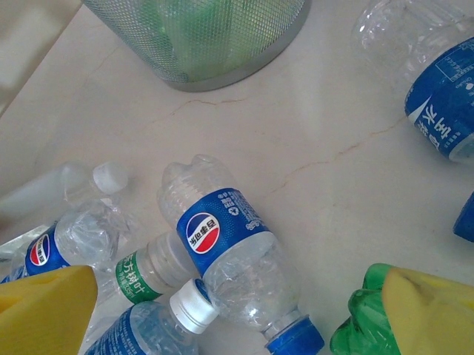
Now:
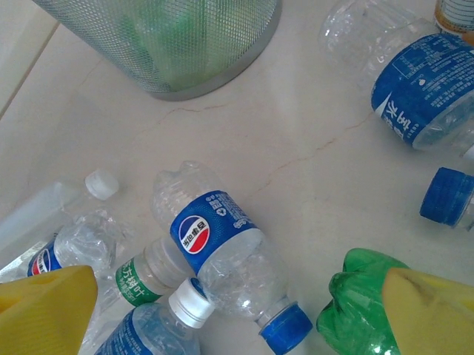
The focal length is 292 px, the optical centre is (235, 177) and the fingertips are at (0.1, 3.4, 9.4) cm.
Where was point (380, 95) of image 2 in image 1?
[417, 99]
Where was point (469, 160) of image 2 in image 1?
out of view
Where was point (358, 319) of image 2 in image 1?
[380, 344]
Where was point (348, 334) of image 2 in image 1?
out of view
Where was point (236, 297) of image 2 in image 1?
[243, 305]
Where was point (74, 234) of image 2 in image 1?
[76, 222]
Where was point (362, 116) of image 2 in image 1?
[392, 121]
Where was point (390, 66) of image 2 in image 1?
[433, 67]
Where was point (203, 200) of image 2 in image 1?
[214, 197]
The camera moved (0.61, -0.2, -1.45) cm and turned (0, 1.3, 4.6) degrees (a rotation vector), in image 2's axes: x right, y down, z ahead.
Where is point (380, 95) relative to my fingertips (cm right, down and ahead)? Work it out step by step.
In image 1: (417, 99)
Lens distortion: small
With the camera's turn undone = (417, 99) rotated by (0, -1.3, -4.6) degrees = (401, 86)
Shift in x = 401 - 380 = 21 px
Pixels from centre = 401 - 235 = 166 px
Depth = (focal length * move right - pixels from centre * move ahead) / shift = (292 * 0.61 - 166 * (-1.45)) / 21 = (178.12 - (-240.7)) / 21 = 418.82 / 21 = 19.9 cm
Right of the camera = (x - centre x) * depth / focal length = (380 - 235) * 19.9 / 292 = 9.9 cm
Down from the camera = (y - centre y) * depth / focal length = (95 - 177) * 19.9 / 292 = -5.6 cm
Offset = (right, down, depth) - fingertips = (9.9, -5.6, 19.9) - (0.1, 3.4, 9.4) = (9.8, -9.0, 10.5) cm
Would the fingertips close on that exact spot? no
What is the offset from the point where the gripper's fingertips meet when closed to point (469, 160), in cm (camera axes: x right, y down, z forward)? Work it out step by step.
In image 1: out of view, so can't triangulate
Depth by eye: about 17.3 cm
Right of the camera = (x - centre x) * depth / focal length = (469 - 235) * 17.3 / 292 = 13.9 cm
Down from the camera = (y - centre y) * depth / focal length = (160 - 177) * 17.3 / 292 = -1.0 cm
Offset = (right, down, depth) - fingertips = (13.9, -1.0, 17.3) - (0.1, 3.4, 9.4) = (13.8, -4.4, 7.9) cm
Would the fingertips close on that exact spot? no
